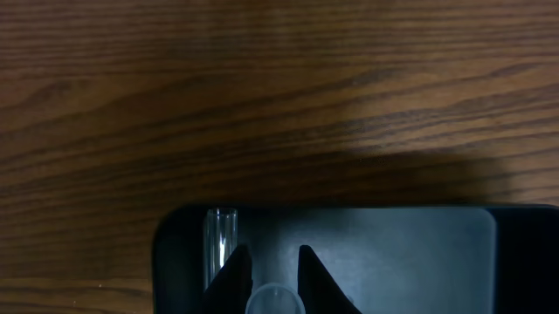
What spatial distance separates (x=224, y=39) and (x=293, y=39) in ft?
0.13

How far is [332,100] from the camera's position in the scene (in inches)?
6.34

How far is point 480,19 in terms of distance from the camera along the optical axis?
6.12 inches

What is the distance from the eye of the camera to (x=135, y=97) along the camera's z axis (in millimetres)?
167

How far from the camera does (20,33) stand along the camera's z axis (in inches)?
6.68

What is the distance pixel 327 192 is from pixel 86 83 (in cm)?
15.7

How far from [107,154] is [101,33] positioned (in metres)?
0.07

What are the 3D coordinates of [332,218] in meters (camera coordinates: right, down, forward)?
(0.033, 0.034, 0.160)

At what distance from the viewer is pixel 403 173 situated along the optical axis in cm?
16.0

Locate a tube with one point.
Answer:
(275, 302)

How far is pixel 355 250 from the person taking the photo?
16.0 cm

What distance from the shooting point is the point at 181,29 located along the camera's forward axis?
16.4 centimetres

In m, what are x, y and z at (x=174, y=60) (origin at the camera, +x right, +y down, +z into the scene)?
(-0.059, -0.057, 0.165)

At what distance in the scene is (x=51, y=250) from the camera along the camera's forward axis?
6.81 inches

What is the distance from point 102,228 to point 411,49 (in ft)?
0.69
